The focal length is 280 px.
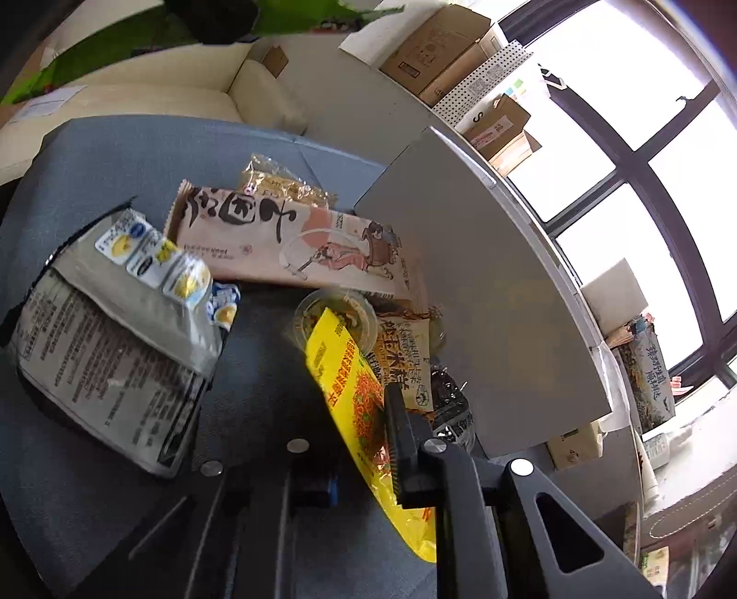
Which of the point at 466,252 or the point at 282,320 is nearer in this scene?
the point at 282,320

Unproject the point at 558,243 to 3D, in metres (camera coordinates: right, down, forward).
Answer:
(0.686, -0.267, 0.802)

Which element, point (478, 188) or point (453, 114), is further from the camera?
point (453, 114)

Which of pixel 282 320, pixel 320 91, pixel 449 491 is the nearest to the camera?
pixel 449 491

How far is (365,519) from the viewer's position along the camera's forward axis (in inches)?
5.05

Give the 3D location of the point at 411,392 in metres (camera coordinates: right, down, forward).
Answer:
(0.029, 0.045, 0.168)

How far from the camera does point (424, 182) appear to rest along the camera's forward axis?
22.2 cm

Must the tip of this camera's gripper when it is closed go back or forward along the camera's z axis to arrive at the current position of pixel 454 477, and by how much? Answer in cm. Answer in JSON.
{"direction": "back", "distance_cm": 6.5}

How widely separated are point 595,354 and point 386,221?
1.036 ft

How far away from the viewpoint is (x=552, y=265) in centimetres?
32.0

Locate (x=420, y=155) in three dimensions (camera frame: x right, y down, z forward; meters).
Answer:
(0.051, -0.147, 0.220)

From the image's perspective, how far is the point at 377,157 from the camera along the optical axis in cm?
56.3

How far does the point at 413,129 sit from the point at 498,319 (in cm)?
49.4

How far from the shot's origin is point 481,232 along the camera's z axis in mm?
197

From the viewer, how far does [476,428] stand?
22.2 centimetres

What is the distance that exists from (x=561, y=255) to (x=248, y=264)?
994 millimetres

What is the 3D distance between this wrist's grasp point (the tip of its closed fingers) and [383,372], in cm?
4.2

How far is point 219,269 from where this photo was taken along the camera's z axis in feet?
0.415

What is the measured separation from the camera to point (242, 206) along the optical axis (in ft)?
0.458

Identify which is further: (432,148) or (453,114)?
(453,114)

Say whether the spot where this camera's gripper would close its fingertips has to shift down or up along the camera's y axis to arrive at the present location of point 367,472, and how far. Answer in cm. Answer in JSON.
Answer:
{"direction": "down", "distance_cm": 1.9}

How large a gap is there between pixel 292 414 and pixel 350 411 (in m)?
0.053

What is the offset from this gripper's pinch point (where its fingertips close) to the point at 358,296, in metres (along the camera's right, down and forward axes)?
(-0.004, -0.049, 0.027)

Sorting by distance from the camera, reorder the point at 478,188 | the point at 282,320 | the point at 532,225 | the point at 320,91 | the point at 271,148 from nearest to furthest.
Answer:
the point at 282,320 → the point at 478,188 → the point at 271,148 → the point at 532,225 → the point at 320,91

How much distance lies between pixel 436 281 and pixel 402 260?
0.150 feet

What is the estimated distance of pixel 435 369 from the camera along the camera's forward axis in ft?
0.711

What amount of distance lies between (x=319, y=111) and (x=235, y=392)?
32.39 inches
